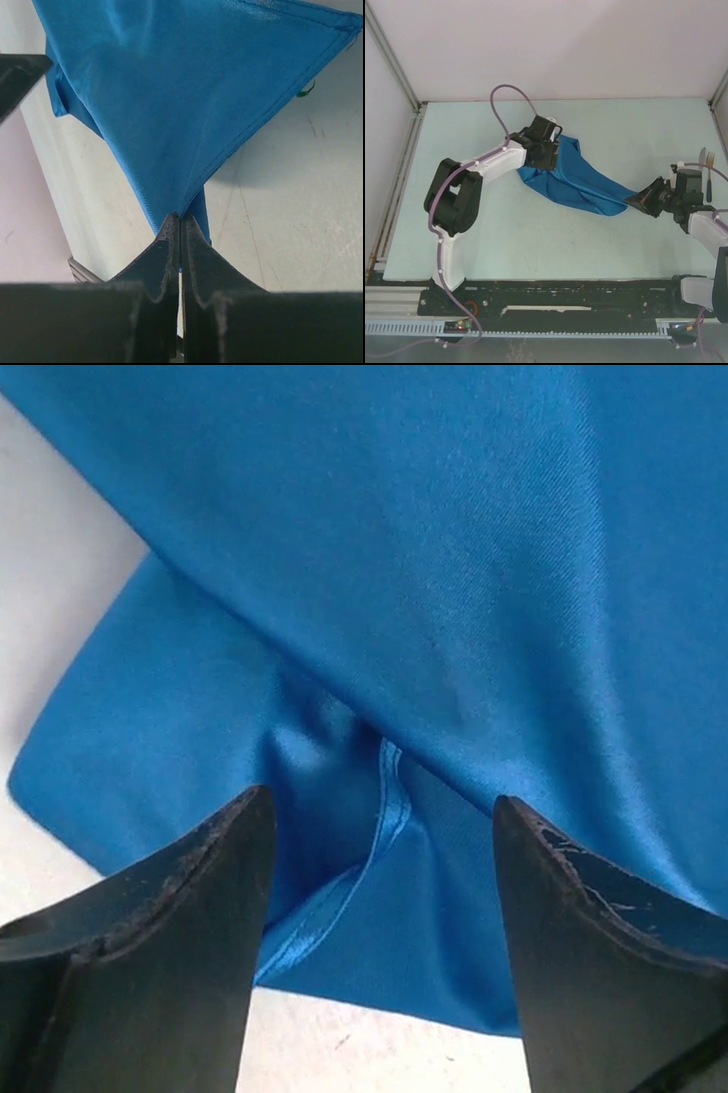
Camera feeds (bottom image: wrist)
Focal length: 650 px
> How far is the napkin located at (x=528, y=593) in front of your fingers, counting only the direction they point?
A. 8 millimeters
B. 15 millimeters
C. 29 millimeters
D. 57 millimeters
D.
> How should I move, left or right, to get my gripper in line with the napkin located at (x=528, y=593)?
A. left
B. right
B.
